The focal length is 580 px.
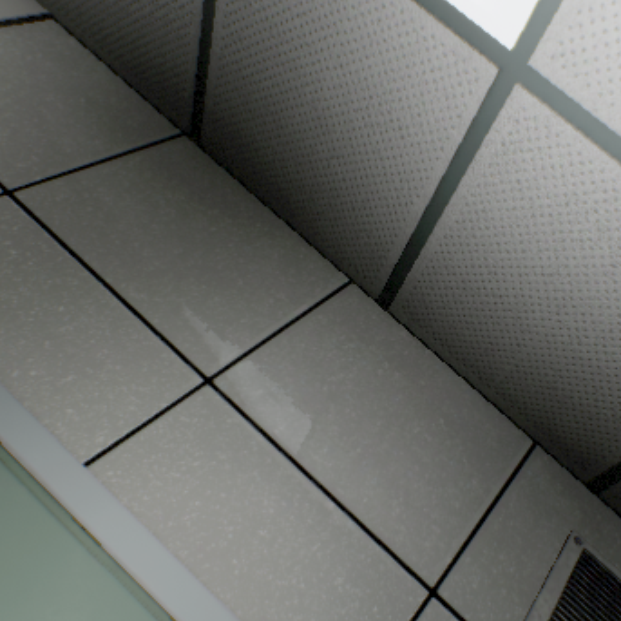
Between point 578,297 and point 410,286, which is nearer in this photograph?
point 578,297

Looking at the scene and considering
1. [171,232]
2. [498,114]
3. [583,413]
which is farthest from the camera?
[171,232]

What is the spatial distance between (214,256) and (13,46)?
47.8 inches

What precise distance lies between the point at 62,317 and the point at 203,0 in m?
1.11

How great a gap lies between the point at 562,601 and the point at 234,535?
1.01 m

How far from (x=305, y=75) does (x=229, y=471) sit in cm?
123

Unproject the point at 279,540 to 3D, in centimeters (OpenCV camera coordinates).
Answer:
(-8, 64, 158)

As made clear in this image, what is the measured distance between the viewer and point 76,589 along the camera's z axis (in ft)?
4.63

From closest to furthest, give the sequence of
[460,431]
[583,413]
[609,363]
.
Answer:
[609,363] → [583,413] → [460,431]

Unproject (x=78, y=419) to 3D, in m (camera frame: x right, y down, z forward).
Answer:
(-0.61, 0.30, 1.68)

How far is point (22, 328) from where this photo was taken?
1811 millimetres

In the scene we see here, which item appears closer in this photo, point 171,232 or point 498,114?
point 498,114

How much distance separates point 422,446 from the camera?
1.86 m

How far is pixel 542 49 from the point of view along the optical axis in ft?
4.44

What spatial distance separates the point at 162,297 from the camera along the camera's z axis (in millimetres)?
1989

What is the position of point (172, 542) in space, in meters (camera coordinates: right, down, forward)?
(-0.34, 0.60, 1.53)

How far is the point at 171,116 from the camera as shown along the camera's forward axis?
248cm

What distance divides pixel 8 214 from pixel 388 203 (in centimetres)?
120

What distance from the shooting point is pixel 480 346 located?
1.92m

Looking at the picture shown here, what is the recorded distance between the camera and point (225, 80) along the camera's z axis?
2163 millimetres

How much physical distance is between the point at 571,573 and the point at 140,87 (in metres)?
2.41

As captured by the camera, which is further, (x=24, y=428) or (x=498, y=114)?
(x=24, y=428)

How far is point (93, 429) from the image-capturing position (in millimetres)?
1668
